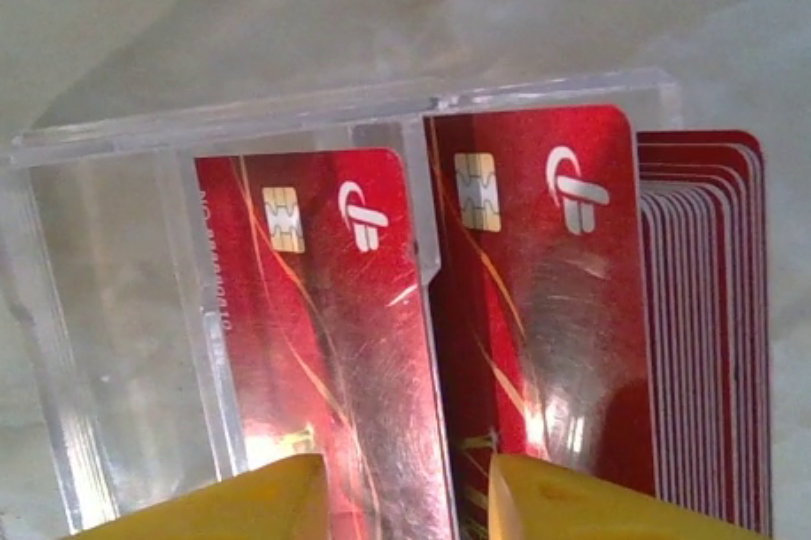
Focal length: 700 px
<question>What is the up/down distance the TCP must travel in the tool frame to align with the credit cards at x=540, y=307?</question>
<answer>2 centimetres up.</answer>
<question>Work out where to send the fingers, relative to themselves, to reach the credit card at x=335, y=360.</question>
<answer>1 centimetre to the left, then 0 centimetres up, then 2 centimetres forward.</answer>
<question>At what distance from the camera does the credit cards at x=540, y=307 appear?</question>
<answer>10 centimetres.</answer>
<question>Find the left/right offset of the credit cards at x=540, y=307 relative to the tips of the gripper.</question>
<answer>2 centimetres to the right.</answer>
